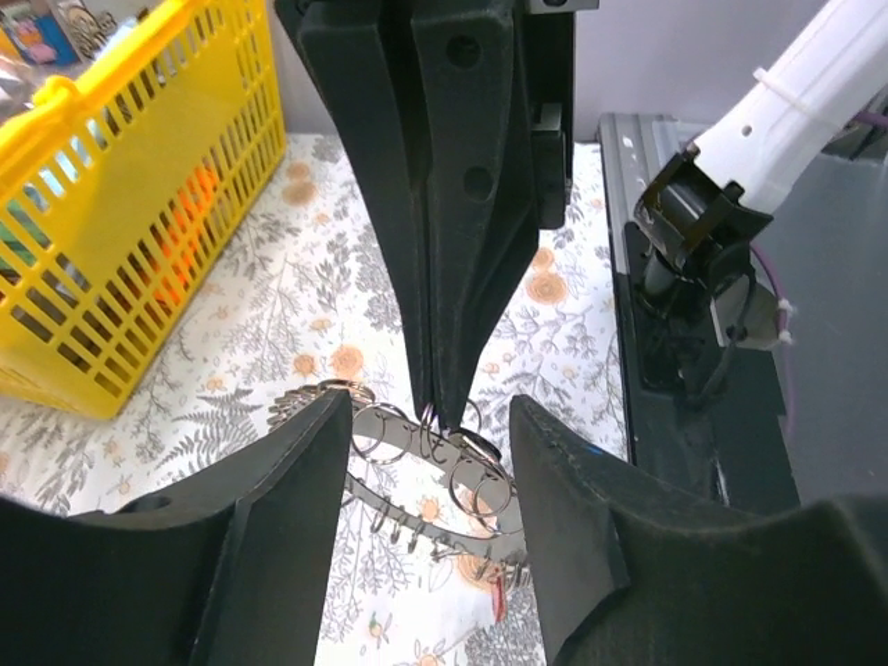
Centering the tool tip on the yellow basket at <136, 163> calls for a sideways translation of nine inches left.
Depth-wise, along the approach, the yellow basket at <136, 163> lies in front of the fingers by eleven inches.
